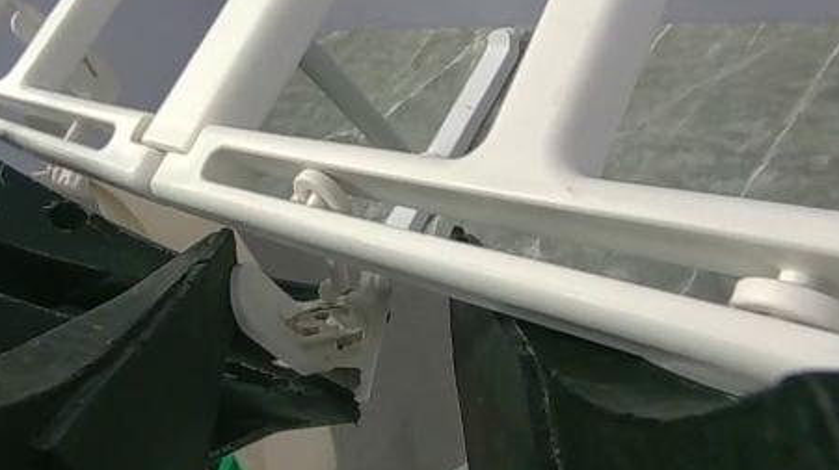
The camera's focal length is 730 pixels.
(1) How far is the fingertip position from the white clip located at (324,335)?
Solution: ~0.9 in
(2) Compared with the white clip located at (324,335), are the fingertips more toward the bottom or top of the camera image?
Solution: top
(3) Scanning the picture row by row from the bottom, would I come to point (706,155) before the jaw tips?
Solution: no
